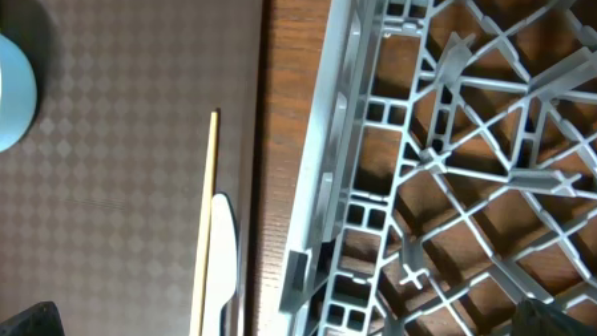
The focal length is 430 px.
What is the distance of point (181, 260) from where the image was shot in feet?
1.049

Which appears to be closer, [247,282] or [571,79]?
[571,79]

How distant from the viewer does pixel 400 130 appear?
0.894 feet

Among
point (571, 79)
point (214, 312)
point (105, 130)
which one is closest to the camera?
point (571, 79)

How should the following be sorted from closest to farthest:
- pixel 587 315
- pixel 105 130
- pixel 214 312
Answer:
pixel 587 315 < pixel 214 312 < pixel 105 130

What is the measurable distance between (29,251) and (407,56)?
0.336 meters

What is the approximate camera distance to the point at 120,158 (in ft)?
1.092

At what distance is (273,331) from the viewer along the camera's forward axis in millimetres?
202

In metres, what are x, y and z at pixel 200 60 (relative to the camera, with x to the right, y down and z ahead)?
(-0.072, -0.079, 0.318)

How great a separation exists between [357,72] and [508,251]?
0.484 feet

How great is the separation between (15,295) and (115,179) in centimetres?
14.1

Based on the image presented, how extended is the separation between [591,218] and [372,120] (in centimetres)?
14.3

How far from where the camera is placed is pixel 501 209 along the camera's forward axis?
10.63 inches

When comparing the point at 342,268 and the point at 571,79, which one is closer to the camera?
the point at 571,79

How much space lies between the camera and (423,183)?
0.923 ft

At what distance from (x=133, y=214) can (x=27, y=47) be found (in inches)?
6.72

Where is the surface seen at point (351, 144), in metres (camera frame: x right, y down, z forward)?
(0.032, -0.014, 0.262)

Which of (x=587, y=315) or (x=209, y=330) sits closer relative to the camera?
(x=587, y=315)

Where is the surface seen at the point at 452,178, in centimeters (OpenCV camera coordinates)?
(9.7, 0.7, 27.3)

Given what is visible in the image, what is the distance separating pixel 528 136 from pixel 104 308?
327 millimetres

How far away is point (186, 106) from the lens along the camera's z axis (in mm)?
320

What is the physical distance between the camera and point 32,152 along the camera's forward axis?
1.160ft

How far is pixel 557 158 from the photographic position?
0.248 metres
